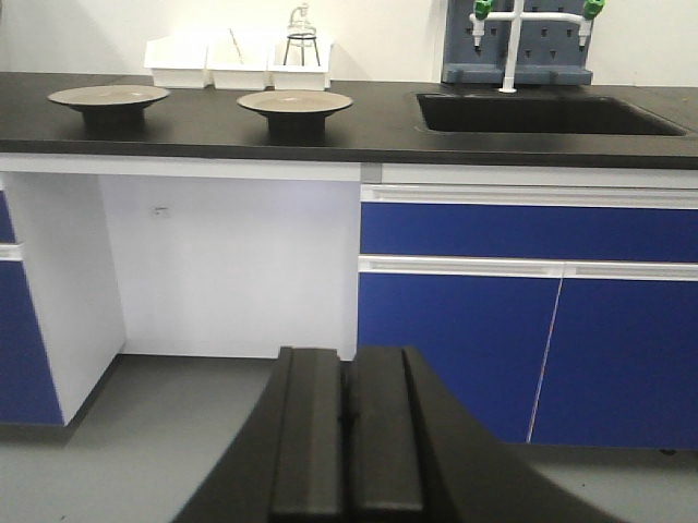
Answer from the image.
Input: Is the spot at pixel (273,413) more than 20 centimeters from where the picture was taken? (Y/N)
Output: N
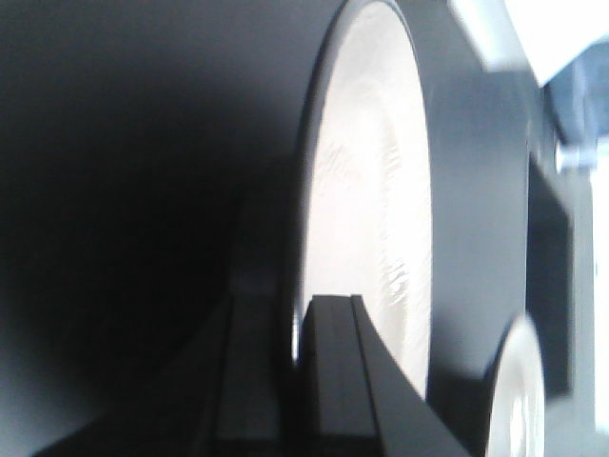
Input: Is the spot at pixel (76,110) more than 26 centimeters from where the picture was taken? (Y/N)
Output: N
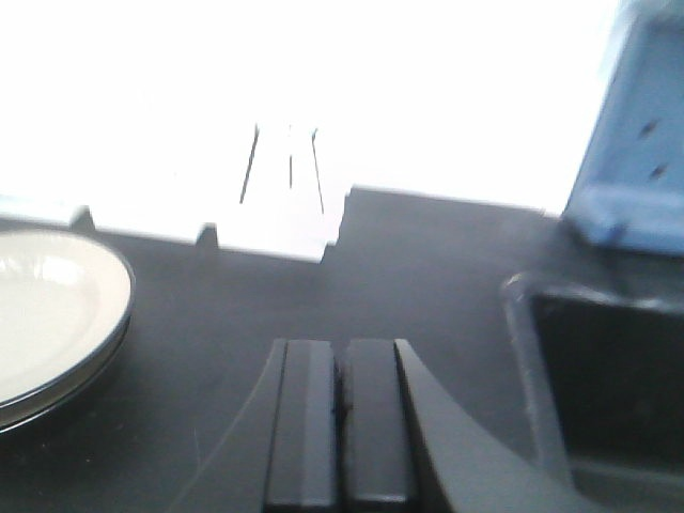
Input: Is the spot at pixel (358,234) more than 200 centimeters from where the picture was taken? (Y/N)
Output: N
